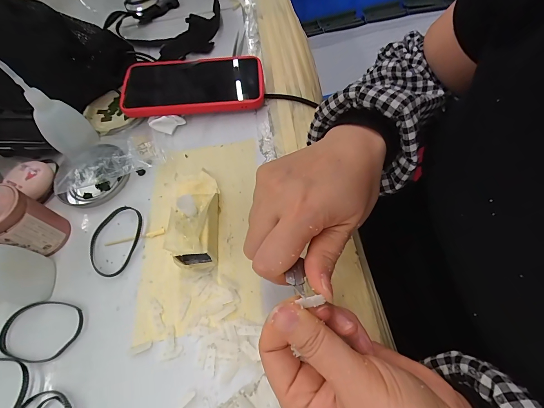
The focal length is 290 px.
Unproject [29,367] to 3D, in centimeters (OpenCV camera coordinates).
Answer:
(-19.2, 13.0, 23.0)

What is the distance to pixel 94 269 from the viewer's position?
0.269 metres

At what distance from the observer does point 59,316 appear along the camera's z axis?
249mm

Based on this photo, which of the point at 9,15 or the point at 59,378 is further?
the point at 9,15

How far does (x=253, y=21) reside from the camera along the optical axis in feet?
1.469

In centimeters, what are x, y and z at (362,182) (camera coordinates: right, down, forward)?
(5.8, -1.4, 18.7)

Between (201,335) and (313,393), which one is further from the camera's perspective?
(201,335)

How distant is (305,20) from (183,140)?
0.537 meters

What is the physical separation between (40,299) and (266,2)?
497 mm

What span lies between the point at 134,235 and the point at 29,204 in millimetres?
90

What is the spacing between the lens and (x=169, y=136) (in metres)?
0.341

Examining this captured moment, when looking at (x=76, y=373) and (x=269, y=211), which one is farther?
(x=76, y=373)

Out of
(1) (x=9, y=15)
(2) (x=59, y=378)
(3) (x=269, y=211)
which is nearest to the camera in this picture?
(3) (x=269, y=211)

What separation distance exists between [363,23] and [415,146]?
24.27 inches

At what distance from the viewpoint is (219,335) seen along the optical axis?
22.8cm

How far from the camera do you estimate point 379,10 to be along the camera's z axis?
709 mm

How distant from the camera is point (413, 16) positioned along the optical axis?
66.3 centimetres

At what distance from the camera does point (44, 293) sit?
254 mm

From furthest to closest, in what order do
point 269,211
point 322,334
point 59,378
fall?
point 59,378 → point 269,211 → point 322,334

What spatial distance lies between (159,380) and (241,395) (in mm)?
65

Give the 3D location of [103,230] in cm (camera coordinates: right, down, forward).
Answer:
(-16.8, 2.6, 29.0)

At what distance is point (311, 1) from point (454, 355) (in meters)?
0.759

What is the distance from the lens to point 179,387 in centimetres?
21.6
